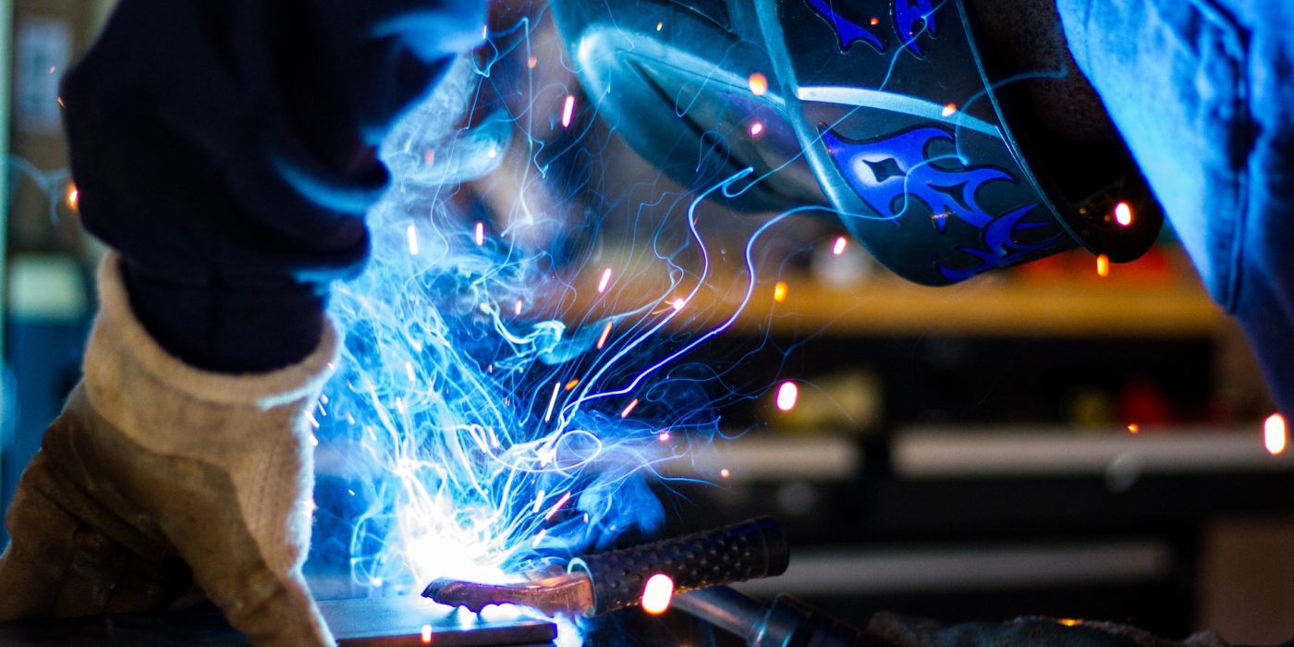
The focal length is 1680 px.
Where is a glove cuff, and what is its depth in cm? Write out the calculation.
Position in the image: (184, 374)
Opposite edges: (93, 330), (321, 387)
Apparent size = sqrt((321 - 93)**2 + (387 - 330)**2) = 235 px
True size ~ 12.5 cm
Depth = focal length * true size / apparent size = 1680 * 12.5 / 235 = 89.4 cm
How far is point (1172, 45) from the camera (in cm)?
85.8
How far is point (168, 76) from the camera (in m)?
0.851
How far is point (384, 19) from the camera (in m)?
0.858
